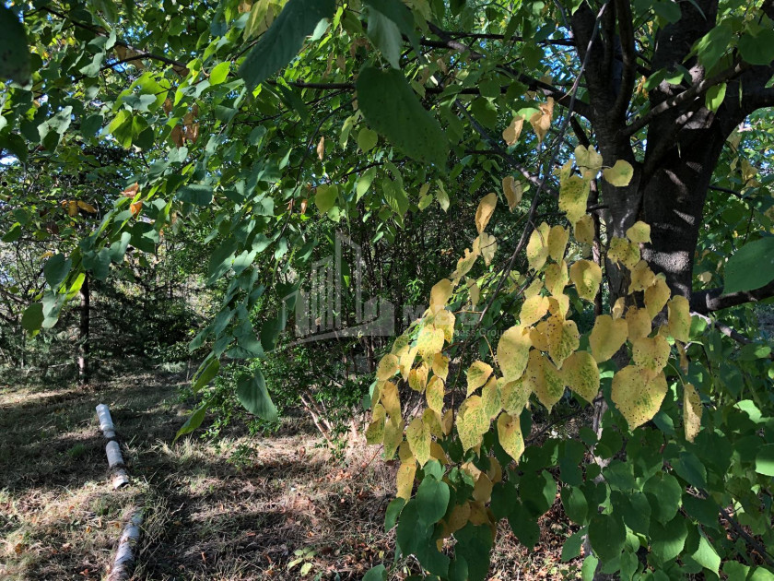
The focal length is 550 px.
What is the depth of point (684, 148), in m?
1.525
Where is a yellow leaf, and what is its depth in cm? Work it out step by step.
Pixel: (638, 395)
Endpoints: (633, 365), (641, 424)
Apparent size = sqrt((641 - 633)**2 + (424 - 365)**2) = 60 px
Actual size ~ 8.7 cm
Distance = focal length * actual size / apparent size = 550 * 8.7 / 60 = 79.8 cm
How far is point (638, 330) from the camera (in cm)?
81.7
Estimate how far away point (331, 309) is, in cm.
392.3
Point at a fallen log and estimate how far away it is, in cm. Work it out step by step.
Pixel: (112, 448)
Endpoints: (101, 404), (121, 486)
Apparent size = sqrt((121 - 101)**2 + (486 - 404)**2) = 84 px
Actual size ~ 63.2 cm
Distance = focal length * actual size / apparent size = 550 * 63.2 / 84 = 413.8 cm
